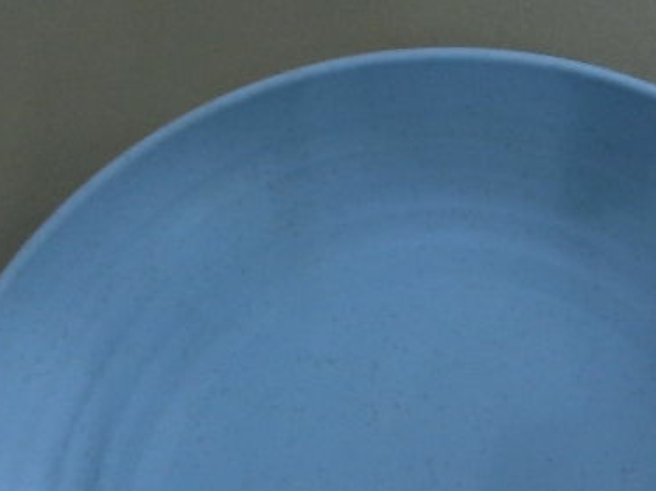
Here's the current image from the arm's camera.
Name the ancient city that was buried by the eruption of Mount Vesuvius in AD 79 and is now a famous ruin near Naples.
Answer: Pompeii
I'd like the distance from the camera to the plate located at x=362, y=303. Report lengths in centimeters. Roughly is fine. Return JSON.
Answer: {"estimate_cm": 19}
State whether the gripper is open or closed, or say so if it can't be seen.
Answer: No gripper is visible.
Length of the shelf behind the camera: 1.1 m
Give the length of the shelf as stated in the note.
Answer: The shelf is 1.1 m long.
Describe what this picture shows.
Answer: A round, speckled blue plate or shallow dish, partly cut off by the frame, rests on a plain grayish-brown surface.
